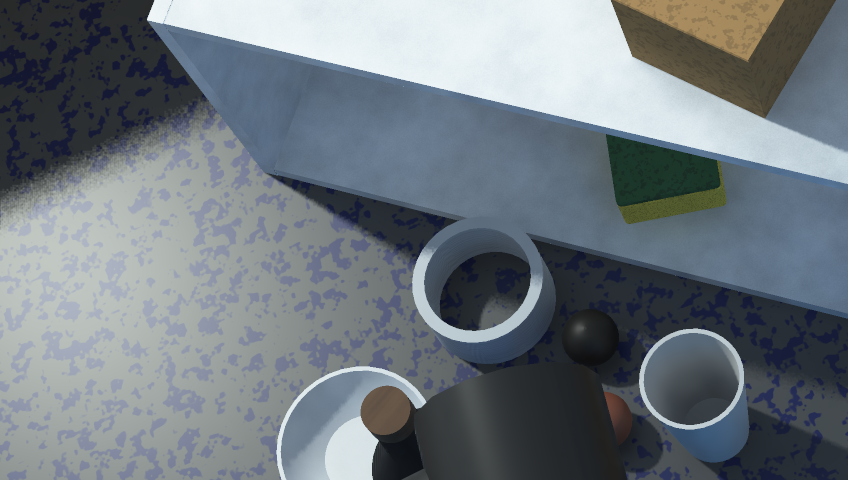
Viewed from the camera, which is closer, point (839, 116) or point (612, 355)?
point (839, 116)

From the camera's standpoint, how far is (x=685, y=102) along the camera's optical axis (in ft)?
5.167

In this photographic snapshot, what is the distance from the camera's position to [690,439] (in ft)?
5.550

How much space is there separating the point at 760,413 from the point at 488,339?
19.2 centimetres

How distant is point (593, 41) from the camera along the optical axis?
160.4 centimetres

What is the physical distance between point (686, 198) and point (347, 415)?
0.283 meters

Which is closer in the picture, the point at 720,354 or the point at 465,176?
the point at 720,354

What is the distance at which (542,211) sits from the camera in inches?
72.70

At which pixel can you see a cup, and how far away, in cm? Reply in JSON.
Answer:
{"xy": [698, 392], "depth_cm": 176.4}

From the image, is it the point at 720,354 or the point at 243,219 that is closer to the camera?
the point at 720,354

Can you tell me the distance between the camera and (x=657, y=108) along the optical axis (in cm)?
157.8

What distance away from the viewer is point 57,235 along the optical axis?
76.58 inches

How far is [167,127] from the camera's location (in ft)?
6.417

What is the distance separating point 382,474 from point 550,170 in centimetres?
34.8

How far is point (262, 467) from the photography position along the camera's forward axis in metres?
1.840

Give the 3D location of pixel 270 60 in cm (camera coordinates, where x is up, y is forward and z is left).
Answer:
(12.9, 185.6, 11.0)

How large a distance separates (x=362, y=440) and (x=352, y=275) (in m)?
0.127

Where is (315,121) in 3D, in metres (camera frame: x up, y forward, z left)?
(0.088, 1.915, 0.080)
